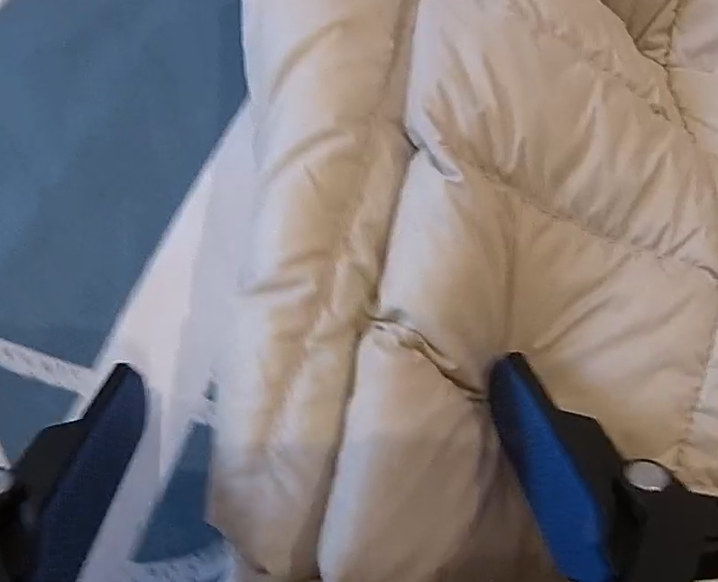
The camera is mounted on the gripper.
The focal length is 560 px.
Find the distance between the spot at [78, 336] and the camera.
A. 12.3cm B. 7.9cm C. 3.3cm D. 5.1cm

A

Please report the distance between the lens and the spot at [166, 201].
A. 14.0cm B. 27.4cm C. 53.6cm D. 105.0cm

A

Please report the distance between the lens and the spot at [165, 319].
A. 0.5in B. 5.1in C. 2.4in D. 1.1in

B

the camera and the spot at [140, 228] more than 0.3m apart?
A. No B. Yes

A

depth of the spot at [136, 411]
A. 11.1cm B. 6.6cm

A

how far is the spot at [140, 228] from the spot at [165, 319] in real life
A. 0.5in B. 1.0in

B

